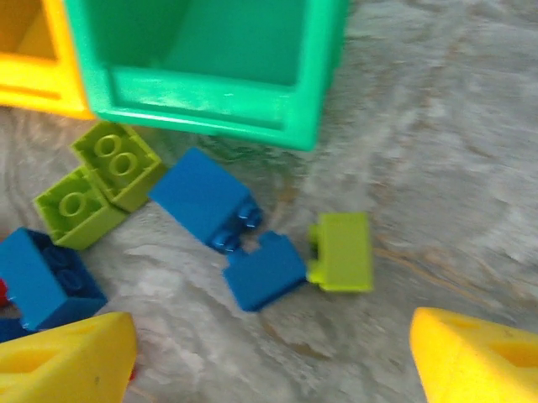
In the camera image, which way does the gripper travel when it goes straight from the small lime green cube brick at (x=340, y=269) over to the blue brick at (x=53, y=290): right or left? left
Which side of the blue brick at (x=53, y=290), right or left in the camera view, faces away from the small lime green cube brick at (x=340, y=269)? left
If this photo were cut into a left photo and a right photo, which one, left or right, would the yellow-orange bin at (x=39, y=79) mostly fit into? left
